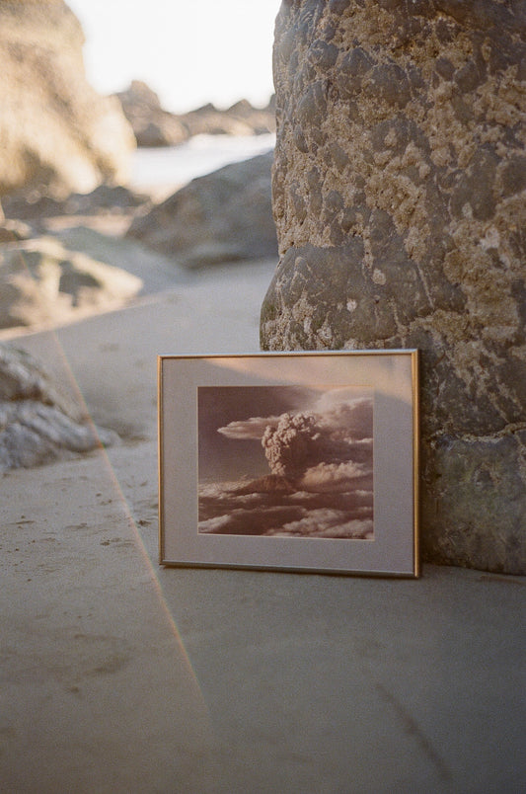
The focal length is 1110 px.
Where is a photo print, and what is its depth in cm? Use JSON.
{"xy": [286, 461], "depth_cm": 157.7}
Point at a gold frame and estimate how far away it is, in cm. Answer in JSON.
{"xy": [294, 549], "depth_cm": 156.9}
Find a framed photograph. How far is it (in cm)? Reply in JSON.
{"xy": [290, 461], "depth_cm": 157.6}
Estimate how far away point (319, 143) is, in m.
1.661
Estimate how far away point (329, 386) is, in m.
1.574
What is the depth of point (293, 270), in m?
1.723
